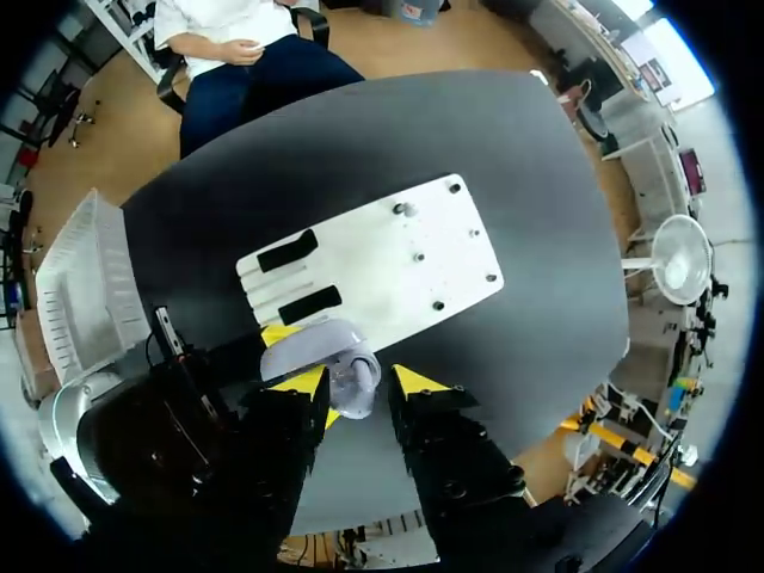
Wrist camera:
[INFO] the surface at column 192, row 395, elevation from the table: 6.9 inches
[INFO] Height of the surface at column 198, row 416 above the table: 6.8 inches
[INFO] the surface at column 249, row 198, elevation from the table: 0.0 inches
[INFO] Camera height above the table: 11.3 inches
